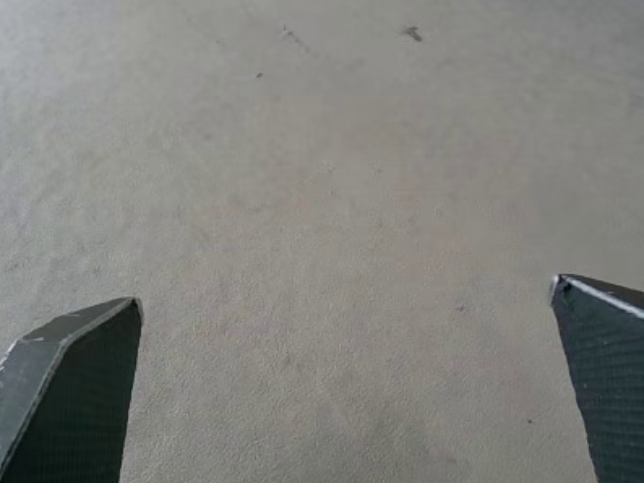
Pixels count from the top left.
> From the camera, how far is the spot at pixel x=296, y=55, in m?
0.208m
> From the camera, how far is the spot at pixel x=440, y=255, in m?
0.153m
> From the camera, how far is the spot at pixel x=111, y=268, in m?
0.146m
> From the camera, how far is the spot at pixel x=148, y=65, in m?
0.202m
> From the camera, how far is the spot at pixel x=399, y=329, in m?
0.138m
> From the camera, how far is the spot at pixel x=247, y=265, in m?
0.149m
> The spot at pixel x=247, y=265 to the spot at pixel x=425, y=80, how far, in m?
0.091m
> Given 0.11m, is the spot at pixel x=425, y=80 nearer the camera than that?
no
